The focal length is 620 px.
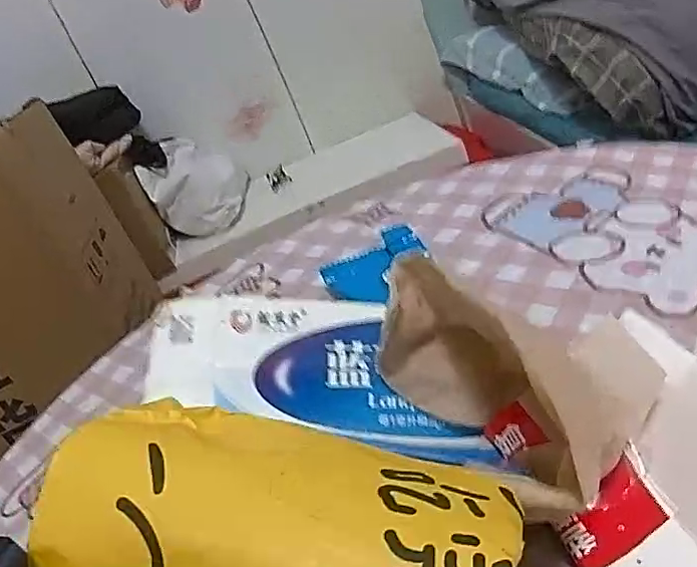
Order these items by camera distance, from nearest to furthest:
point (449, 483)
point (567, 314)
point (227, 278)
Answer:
1. point (449, 483)
2. point (567, 314)
3. point (227, 278)

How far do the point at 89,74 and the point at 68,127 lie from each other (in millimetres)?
220

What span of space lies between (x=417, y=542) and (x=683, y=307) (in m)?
0.179

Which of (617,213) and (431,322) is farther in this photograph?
(617,213)

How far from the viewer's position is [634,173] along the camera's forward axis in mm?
307

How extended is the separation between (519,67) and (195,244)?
0.768m

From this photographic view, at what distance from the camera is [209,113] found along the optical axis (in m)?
1.375

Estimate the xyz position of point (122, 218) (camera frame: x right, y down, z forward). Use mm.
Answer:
(-427, -134, 1132)

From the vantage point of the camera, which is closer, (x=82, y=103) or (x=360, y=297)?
(x=360, y=297)

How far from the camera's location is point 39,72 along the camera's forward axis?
122.8cm

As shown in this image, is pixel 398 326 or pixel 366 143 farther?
pixel 366 143

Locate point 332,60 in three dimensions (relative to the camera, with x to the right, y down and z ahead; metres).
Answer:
(-0.020, -0.520, 1.383)

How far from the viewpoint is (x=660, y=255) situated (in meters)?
0.247

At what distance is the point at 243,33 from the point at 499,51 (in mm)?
560

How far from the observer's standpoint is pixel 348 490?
0.310ft

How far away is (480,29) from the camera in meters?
1.311

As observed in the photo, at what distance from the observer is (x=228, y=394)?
0.183 m

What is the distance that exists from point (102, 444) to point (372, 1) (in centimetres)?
141.7

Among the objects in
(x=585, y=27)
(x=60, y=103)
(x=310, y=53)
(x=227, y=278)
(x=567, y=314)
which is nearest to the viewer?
(x=567, y=314)

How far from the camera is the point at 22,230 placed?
70.3cm

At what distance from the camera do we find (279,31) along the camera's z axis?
1.327 m

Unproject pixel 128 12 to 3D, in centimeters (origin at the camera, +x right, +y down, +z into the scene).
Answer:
(-45.2, -62.0, 122.5)

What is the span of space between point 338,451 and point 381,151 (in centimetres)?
125.7
